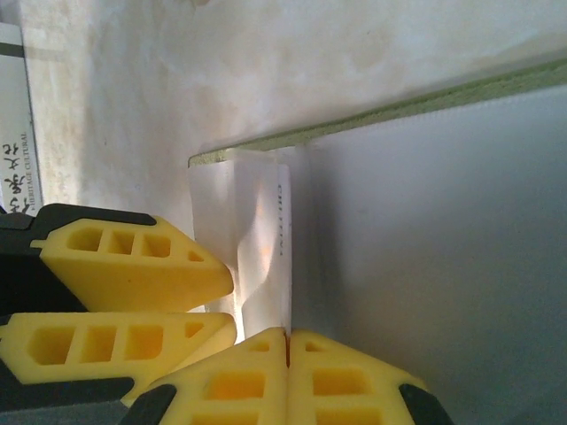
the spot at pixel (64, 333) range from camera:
0.097 m
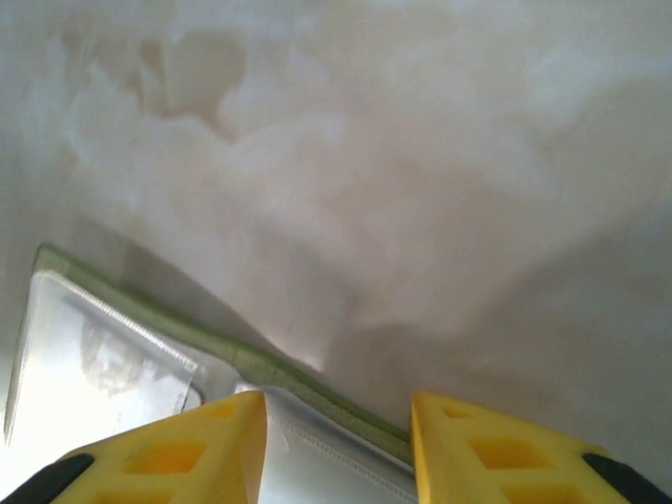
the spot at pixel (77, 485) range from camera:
0.056 m
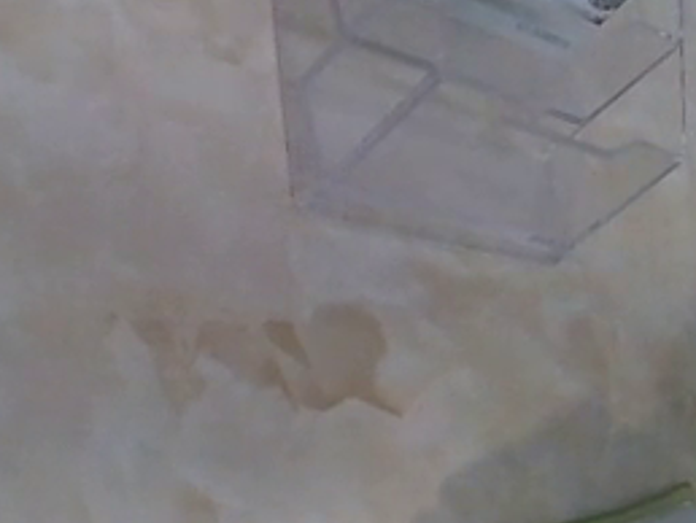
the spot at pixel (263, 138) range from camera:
0.259 m
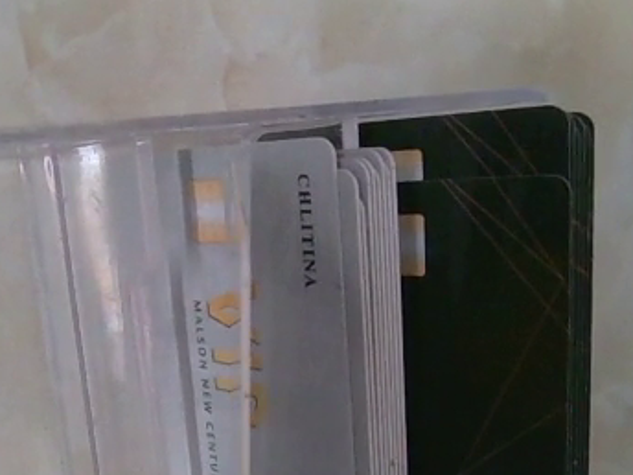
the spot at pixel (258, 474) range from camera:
0.132 m
